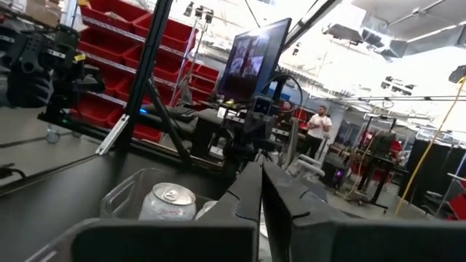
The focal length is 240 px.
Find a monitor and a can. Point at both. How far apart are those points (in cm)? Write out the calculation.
Monitor: at (258, 44), depth ≈ 131.0 cm
Can: at (169, 204), depth ≈ 27.8 cm
Difference across the image ≈ 60.0 cm
Depth difference = 131.0 − 27.8 = 103.2 cm
Distance = √(difference across the image² + depth difference²) = √(60.0² + 103.2²) = 119.4 cm
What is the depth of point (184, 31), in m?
2.896
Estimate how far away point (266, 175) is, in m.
0.089
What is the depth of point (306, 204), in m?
0.067
